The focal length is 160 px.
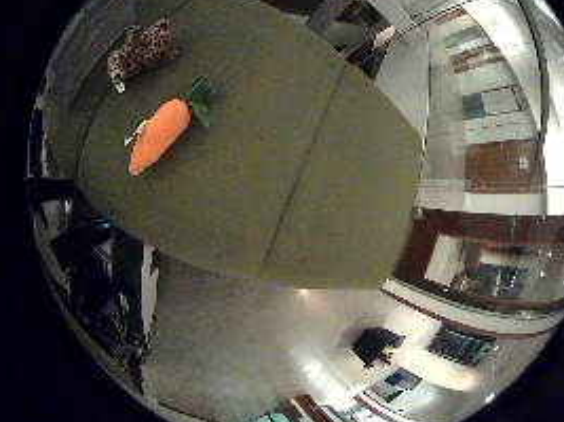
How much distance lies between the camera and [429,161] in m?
1.210

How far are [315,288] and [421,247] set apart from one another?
1.325 meters

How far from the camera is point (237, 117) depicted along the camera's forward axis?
11.86 inches

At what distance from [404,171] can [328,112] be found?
0.413 m

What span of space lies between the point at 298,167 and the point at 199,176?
0.223 meters

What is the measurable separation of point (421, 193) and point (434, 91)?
1.774 metres

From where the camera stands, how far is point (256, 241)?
0.369m

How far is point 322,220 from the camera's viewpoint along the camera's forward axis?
41.0cm

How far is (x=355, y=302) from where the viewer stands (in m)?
1.164

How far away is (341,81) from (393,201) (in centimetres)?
47.1

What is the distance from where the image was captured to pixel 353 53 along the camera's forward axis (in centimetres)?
339.4

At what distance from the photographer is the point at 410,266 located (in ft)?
3.739

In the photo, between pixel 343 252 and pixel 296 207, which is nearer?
pixel 296 207

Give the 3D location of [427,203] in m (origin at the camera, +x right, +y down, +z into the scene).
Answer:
(1.439, 0.015, 1.172)

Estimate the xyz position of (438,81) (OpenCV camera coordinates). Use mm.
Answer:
(2466, -1933, 1095)

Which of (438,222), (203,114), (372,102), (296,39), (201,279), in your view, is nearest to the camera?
(203,114)

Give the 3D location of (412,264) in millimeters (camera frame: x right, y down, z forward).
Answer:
(1141, 572, 1128)

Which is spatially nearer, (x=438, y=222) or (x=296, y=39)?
(x=296, y=39)

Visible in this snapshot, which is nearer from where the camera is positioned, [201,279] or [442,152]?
[201,279]

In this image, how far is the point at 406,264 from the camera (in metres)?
1.184

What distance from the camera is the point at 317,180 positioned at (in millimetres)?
385

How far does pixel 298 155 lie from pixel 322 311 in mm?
1233

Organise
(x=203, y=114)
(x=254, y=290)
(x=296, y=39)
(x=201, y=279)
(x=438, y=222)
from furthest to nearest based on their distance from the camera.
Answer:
1. (x=438, y=222)
2. (x=254, y=290)
3. (x=201, y=279)
4. (x=296, y=39)
5. (x=203, y=114)
